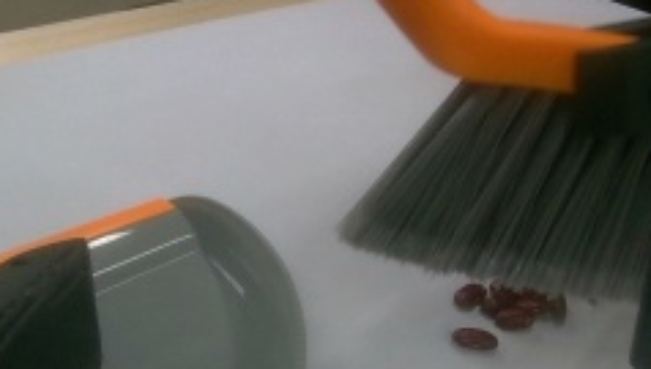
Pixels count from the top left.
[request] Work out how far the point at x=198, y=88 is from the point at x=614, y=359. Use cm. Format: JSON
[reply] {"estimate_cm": 26.6}
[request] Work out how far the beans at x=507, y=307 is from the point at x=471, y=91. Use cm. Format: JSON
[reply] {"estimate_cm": 10.4}
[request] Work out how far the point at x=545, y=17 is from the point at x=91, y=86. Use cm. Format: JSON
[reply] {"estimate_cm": 40.8}
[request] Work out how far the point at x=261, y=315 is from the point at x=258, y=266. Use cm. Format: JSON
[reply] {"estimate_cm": 1.8}
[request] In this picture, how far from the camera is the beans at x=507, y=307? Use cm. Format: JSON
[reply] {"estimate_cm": 23.6}
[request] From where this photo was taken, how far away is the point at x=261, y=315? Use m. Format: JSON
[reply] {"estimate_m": 0.213}
